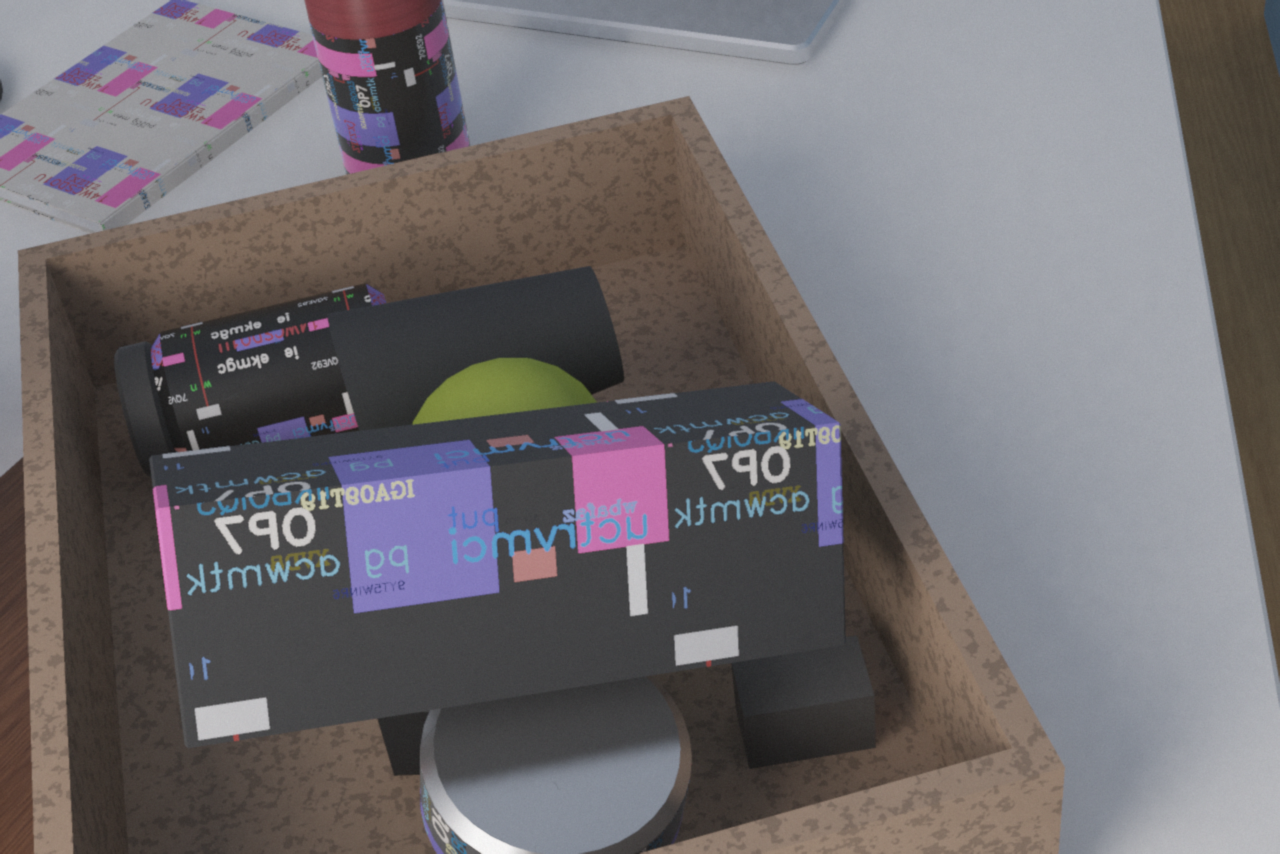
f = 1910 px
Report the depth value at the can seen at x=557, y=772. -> 59 centimetres
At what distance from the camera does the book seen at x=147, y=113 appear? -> 102 centimetres
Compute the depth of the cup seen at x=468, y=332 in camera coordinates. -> 71 centimetres
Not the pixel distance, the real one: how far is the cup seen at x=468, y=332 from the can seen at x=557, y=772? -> 19 centimetres
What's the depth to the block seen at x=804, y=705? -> 64 centimetres
